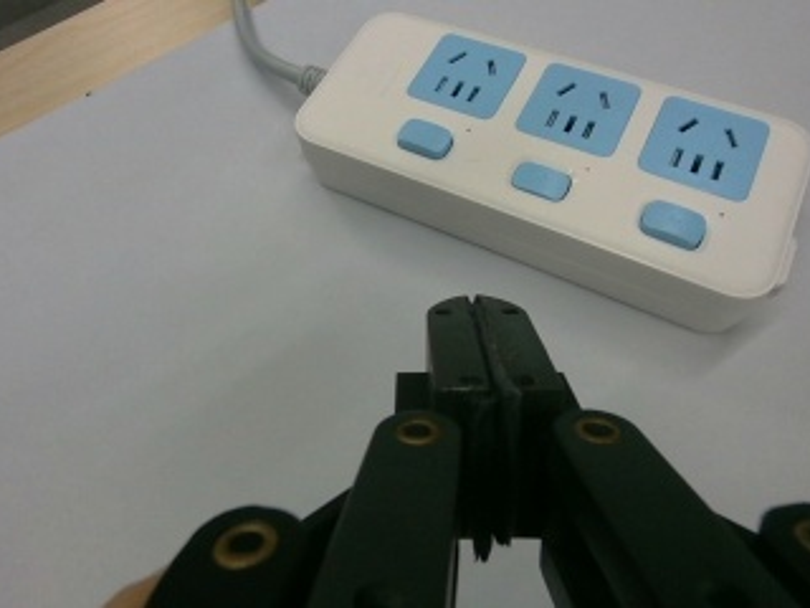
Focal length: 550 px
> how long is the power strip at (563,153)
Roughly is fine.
about 0.17 metres
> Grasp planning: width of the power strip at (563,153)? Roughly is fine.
about 0.07 metres
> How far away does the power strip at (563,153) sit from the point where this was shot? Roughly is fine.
about 0.18 metres
